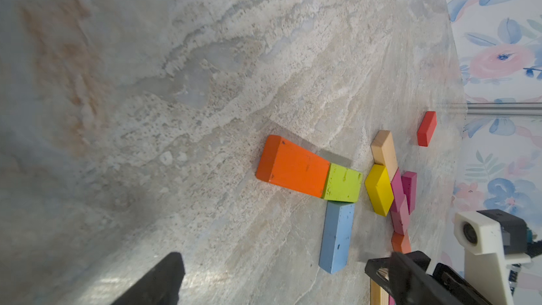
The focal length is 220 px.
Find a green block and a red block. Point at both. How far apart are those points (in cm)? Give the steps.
Green block: pixel (344, 181), depth ≈ 19.4 cm
Red block: pixel (428, 124), depth ≈ 37.6 cm
Difference across the image ≈ 20.2 cm
Depth difference = 37.6 − 19.4 = 18.2 cm
Distance = √(difference across the image² + depth difference²) = √(20.2² + 18.2²) = 27.2 cm
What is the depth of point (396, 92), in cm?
29.4
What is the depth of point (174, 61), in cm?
10.6
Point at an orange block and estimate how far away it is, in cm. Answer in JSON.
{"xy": [290, 167], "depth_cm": 14.6}
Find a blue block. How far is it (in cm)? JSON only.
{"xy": [340, 211], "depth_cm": 19.9}
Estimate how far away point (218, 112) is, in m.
0.12
